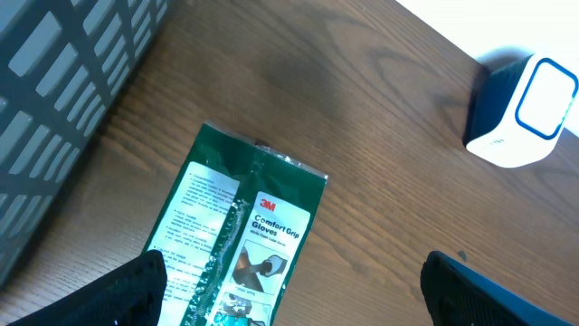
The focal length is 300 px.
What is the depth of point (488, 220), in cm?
38.8
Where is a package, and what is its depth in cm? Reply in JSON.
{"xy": [232, 227], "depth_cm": 26.6}
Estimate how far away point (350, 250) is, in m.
0.316
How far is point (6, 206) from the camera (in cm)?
14.5
